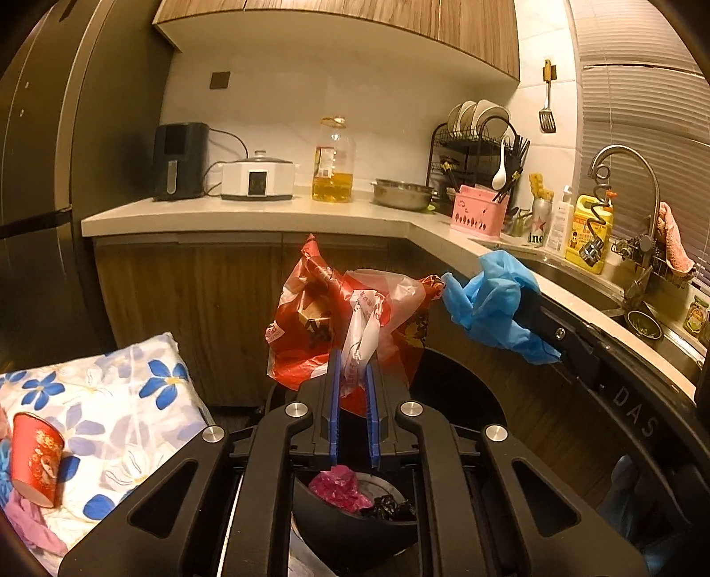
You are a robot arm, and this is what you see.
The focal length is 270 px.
closer to viewer the black air fryer at (180, 160) vs the red plastic bag at (311, 320)	the red plastic bag
depth at the tabletop at (249, 213)	63 centimeters
the white cooker at (258, 178) depth value	80 centimeters
shallower of the pink cutlery holder at (479, 209) and the oil bottle at (333, 164)	the pink cutlery holder
